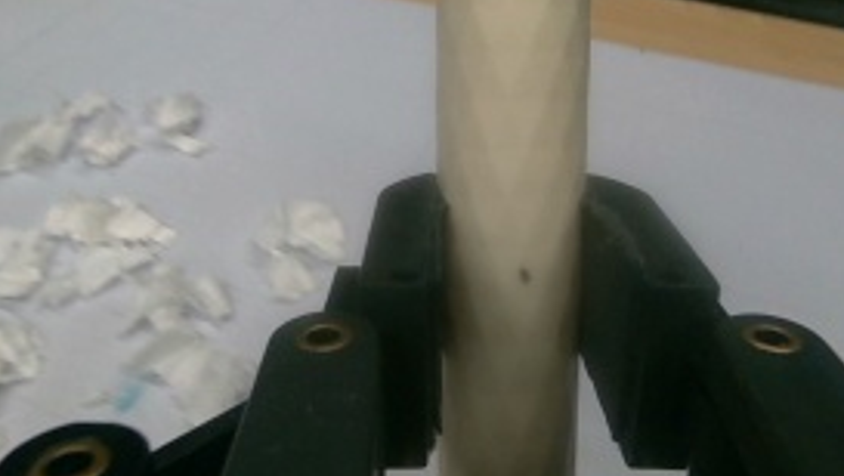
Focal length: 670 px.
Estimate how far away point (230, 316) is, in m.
0.247
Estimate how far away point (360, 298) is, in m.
0.078
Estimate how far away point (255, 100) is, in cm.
33.3
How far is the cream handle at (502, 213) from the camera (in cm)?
9.3
